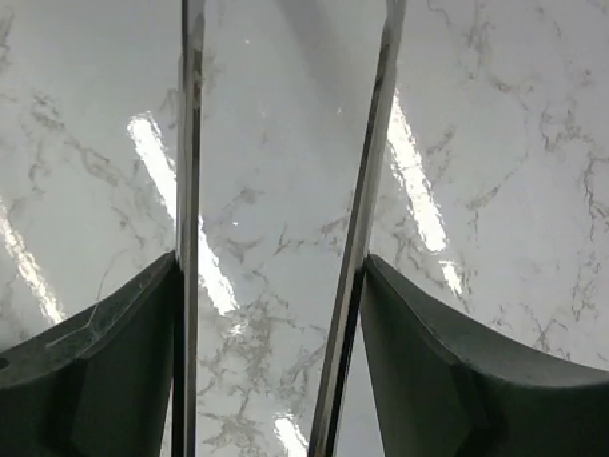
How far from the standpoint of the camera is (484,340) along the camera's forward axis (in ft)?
0.290

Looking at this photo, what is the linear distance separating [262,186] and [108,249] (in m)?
0.086

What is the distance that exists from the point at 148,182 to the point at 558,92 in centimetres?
18.7

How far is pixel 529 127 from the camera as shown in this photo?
0.230 m

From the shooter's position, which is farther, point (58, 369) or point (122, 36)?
point (122, 36)

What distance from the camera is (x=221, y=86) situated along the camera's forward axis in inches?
8.93

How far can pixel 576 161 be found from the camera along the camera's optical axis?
23.5 centimetres

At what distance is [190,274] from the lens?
0.263m

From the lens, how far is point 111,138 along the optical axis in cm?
23.7

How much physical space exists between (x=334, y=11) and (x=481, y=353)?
17.3cm

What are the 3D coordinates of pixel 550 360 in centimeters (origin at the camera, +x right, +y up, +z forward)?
(3.6, -1.9, 7.9)

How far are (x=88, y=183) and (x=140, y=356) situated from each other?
0.169 meters

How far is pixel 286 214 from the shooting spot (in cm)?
24.9

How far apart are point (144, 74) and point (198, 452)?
213mm

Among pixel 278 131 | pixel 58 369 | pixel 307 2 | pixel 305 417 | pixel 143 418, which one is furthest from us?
pixel 305 417

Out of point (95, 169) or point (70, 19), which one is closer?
point (70, 19)

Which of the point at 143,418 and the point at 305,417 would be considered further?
the point at 305,417

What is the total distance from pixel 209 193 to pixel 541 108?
0.153 m

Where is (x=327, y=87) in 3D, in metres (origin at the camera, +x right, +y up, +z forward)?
(0.010, 0.062, 0.226)

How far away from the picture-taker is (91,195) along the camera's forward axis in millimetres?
248

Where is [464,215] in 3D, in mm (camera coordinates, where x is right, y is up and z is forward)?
(74, 6, 246)

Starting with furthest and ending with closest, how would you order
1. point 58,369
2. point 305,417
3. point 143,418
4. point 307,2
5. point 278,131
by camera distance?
point 305,417
point 278,131
point 307,2
point 143,418
point 58,369

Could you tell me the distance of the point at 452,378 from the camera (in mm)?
74
